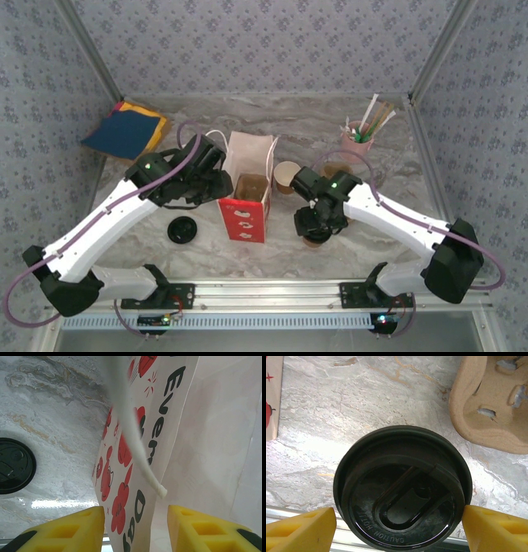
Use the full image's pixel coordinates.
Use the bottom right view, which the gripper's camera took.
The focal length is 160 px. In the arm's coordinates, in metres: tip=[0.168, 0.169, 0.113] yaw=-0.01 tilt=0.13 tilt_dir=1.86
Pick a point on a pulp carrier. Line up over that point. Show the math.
Pulp carrier: pixel (495, 401)
Spot straight below the gripper: (399, 514)
Error right in the picture ~ 0.099 m
Error up in the picture ~ 0.062 m
Picture right, in the arm's axes = (cos(yaw), sin(yaw)) = (cos(-0.01), sin(-0.01)) = (1.000, -0.010)
Picture up, in the arm's axes = (-sin(yaw), cos(yaw)) = (0.010, 1.000)
Move = error right * picture right + error up * picture up = 0.099 * (1.000, -0.010) + 0.062 * (0.010, 1.000) = (0.100, 0.061) m
New position = tip + move = (0.168, 0.169) + (0.100, 0.061) = (0.268, 0.230) m
Distance to move = sqrt(0.100**2 + 0.061**2) = 0.117 m
Lined up already (within 0.02 m)? 0.117 >= 0.02, so no
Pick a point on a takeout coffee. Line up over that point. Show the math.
Takeout coffee: pixel (400, 486)
Spot straight below the gripper: (399, 514)
Error right in the picture ~ 0.001 m
Error up in the picture ~ 0.021 m
Picture right, in the arm's axes = (cos(yaw), sin(yaw)) = (cos(-0.01), sin(-0.01)) = (1.000, -0.010)
Picture up, in the arm's axes = (-sin(yaw), cos(yaw)) = (0.010, 1.000)
Move = error right * picture right + error up * picture up = 0.001 * (1.000, -0.010) + 0.021 * (0.010, 1.000) = (0.001, 0.021) m
New position = tip + move = (0.168, 0.169) + (0.001, 0.021) = (0.169, 0.190) m
Distance to move = sqrt(0.001**2 + 0.021**2) = 0.021 m
Lined up already (within 0.02 m)? 0.021 >= 0.02, so no
